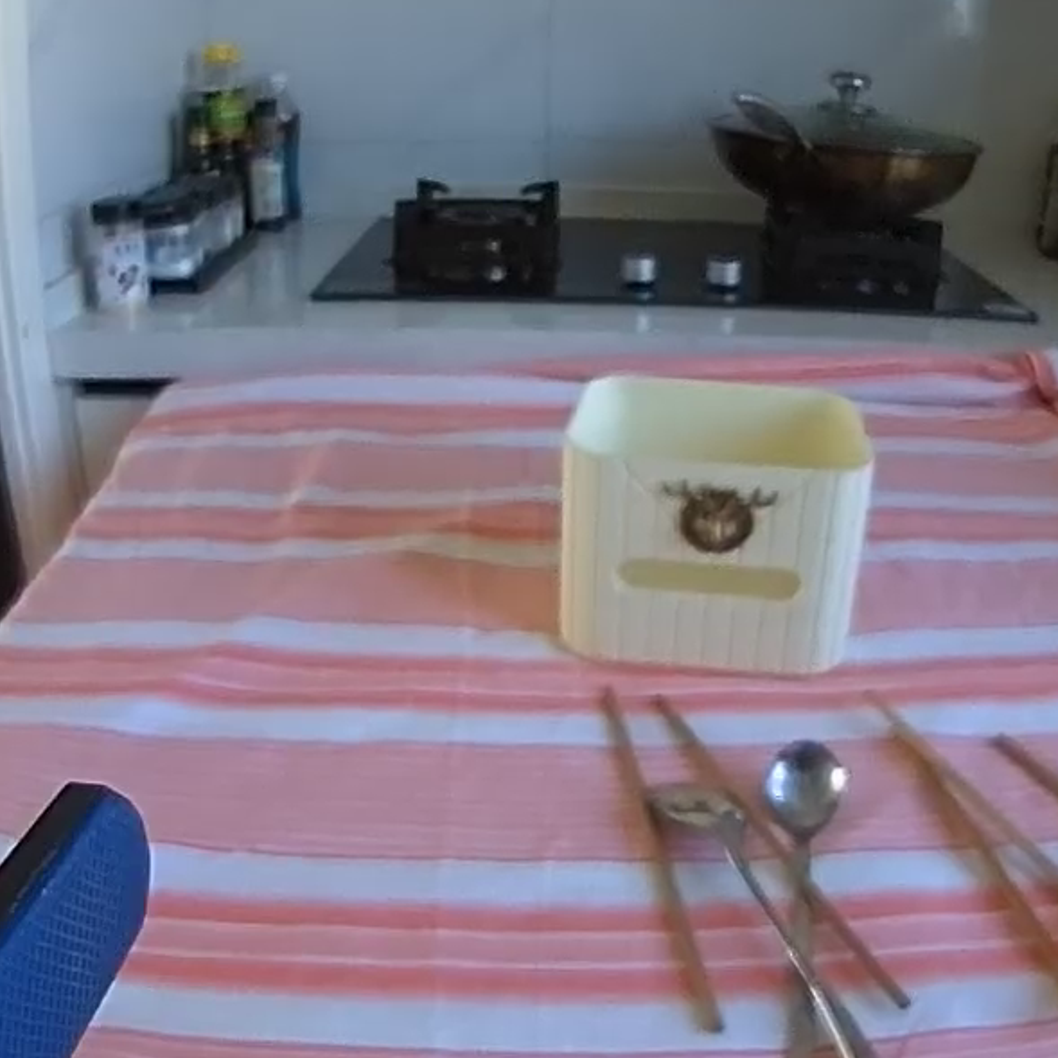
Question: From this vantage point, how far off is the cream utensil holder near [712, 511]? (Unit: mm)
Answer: roughly 559 mm

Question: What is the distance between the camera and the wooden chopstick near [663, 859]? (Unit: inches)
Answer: roughly 18.2 in

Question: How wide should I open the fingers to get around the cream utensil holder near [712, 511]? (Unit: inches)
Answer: roughly 6.1 in

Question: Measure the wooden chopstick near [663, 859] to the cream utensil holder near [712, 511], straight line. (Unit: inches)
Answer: roughly 7.1 in

